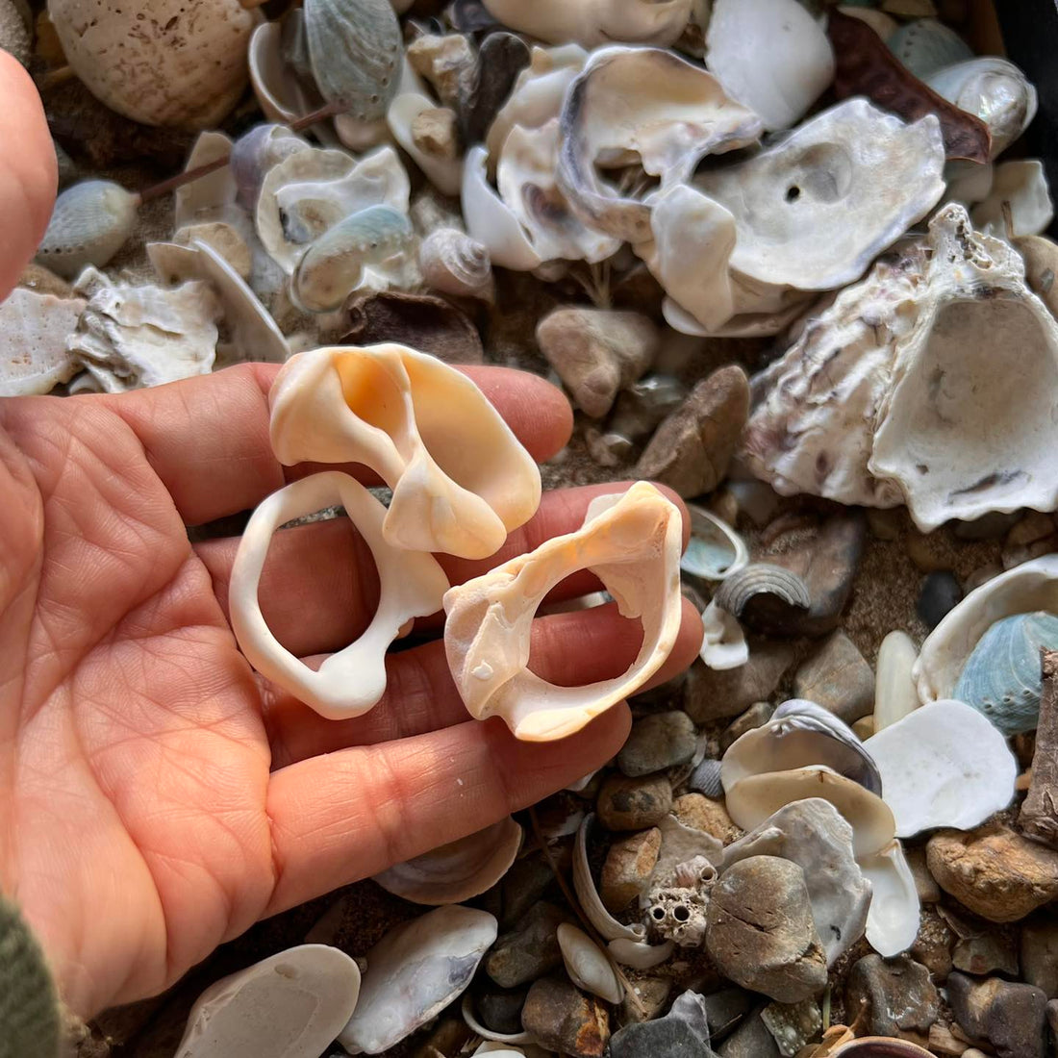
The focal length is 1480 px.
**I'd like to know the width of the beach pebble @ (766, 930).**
2.2 centimetres.

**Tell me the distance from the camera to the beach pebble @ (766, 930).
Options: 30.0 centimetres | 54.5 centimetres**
30.0 centimetres

